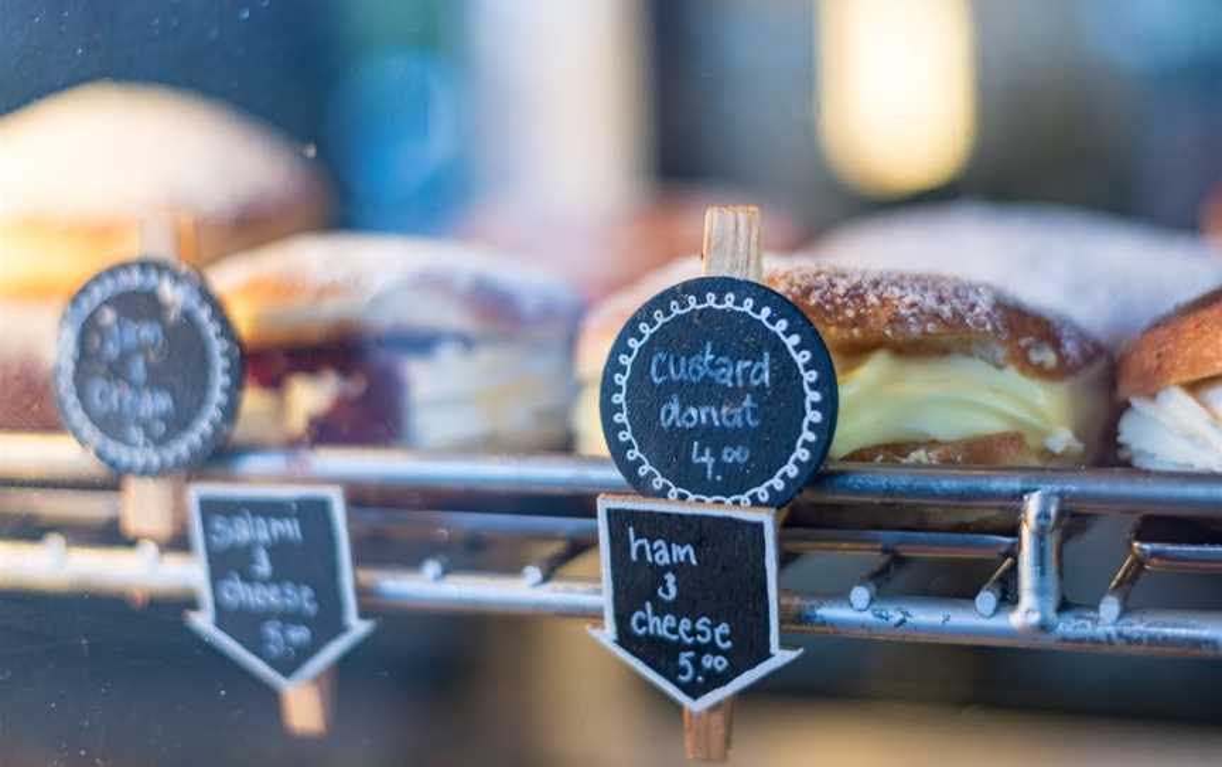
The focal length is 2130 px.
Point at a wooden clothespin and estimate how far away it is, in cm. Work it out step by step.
Location: (167, 490)
Edges: (139, 600), (170, 215)
Apparent size = √((170 − 139)² + (600 − 215)²) = 386 px
Actual size ≈ 7.8 cm
Depth = focal length × actual size ÷ apparent size = 2130 × 7.8 ÷ 386 = 43.0 cm
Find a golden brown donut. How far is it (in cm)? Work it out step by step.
Location: (912, 367)
Edges: (586, 320), (1108, 396)
Apparent size = √((1108 − 586)² + (396 − 320)²) = 528 px
Actual size ≈ 10.3 cm
Depth = focal length × actual size ÷ apparent size = 2130 × 10.3 ÷ 528 = 41.6 cm
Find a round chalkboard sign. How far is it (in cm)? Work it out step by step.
Location: (720, 394)
Edges: (604, 374), (833, 416)
Apparent size = √((833 − 604)² + (416 − 374)²) = 233 px
Actual size ≈ 4.1 cm
Depth = focal length × actual size ÷ apparent size = 2130 × 4.1 ÷ 233 = 37.5 cm
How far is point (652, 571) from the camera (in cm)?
38.1
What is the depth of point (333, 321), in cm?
47.1
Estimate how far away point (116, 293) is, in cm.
42.0
